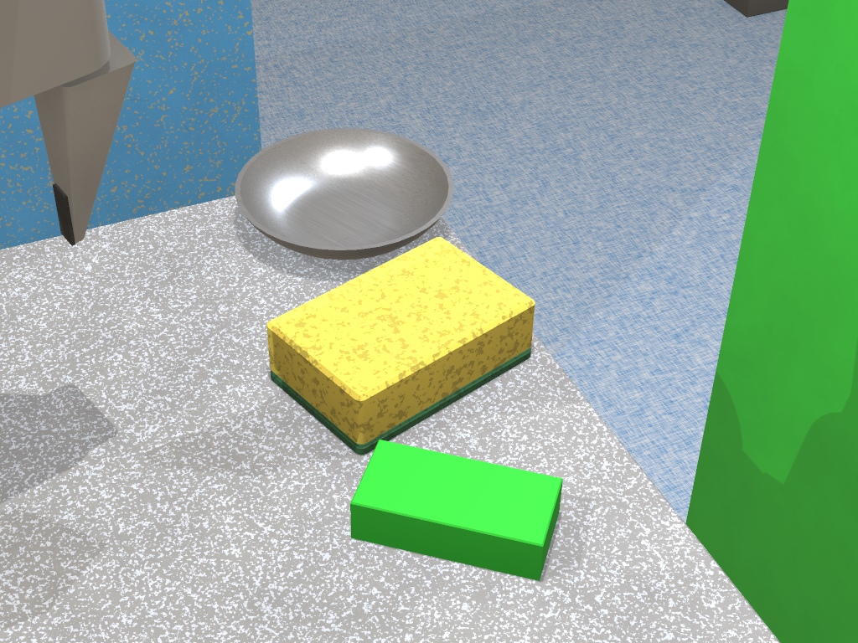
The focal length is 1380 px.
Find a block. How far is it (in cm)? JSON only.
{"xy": [457, 509], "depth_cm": 59.7}
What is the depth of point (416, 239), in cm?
78.9
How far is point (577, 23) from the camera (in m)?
2.84
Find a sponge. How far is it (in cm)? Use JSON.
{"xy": [400, 342], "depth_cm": 66.0}
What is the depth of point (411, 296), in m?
0.69
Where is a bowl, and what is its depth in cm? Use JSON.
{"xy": [344, 192], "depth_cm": 81.8}
